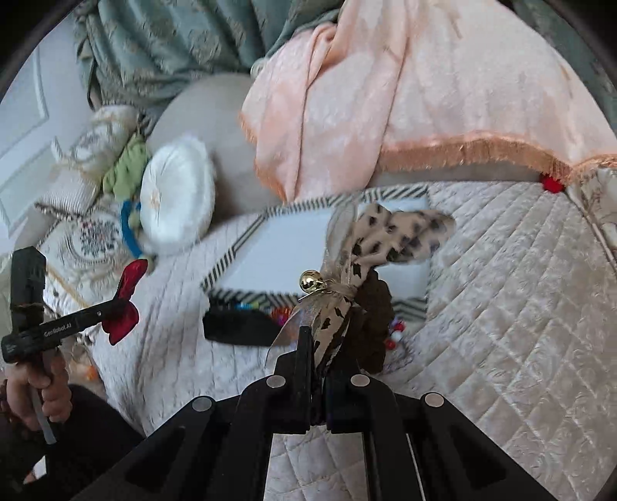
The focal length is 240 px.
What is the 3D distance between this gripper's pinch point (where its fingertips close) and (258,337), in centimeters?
11.6

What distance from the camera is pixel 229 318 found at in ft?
0.785

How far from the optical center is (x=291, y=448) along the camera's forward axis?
15.6 centimetres

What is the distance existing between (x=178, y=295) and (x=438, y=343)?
0.474m

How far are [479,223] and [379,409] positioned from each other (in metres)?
0.319

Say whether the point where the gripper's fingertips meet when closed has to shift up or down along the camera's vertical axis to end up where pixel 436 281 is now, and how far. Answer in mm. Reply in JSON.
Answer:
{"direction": "up", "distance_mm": 28}

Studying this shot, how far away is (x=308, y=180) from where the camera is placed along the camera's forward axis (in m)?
0.520

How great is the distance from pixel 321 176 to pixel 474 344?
1.467 ft

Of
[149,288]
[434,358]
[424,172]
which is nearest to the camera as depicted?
[434,358]

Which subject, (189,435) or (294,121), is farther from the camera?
(294,121)

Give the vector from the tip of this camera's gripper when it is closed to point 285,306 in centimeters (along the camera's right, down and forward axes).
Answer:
(-3.0, 0.2, 14.5)

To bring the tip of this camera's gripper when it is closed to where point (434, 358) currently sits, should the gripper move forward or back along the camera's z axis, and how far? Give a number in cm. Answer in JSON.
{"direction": "forward", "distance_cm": 4.6}

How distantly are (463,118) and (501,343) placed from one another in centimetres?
36.9

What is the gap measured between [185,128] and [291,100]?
0.417 meters

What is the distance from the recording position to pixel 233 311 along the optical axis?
0.786 ft

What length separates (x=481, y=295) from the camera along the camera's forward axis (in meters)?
0.196

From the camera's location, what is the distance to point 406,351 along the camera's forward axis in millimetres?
192

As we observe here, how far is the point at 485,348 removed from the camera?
0.157 metres

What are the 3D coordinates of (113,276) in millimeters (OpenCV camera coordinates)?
(-671, 8, 609)

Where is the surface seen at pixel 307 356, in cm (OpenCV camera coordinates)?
(-0.1, 3.4, 9.3)

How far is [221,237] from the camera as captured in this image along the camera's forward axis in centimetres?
59.3

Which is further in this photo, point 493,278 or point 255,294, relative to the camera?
point 255,294

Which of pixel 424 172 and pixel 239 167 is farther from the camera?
pixel 239 167

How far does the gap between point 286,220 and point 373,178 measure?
20.0cm

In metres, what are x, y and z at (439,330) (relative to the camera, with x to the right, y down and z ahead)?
(0.120, 0.052, 0.193)

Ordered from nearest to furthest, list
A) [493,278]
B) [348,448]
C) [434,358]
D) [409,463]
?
[409,463] → [348,448] → [434,358] → [493,278]

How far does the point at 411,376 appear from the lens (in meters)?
0.172
